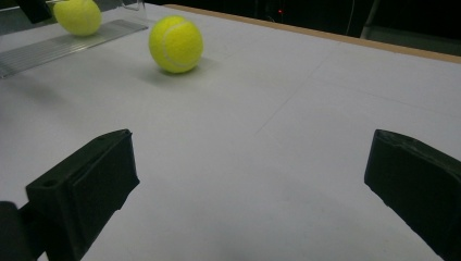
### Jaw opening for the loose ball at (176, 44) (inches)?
I'd estimate 2.4 in.

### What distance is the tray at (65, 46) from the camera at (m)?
The camera is 0.370 m from the tray at (65, 46).

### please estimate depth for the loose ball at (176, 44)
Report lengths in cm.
Roughly 26.5 cm.

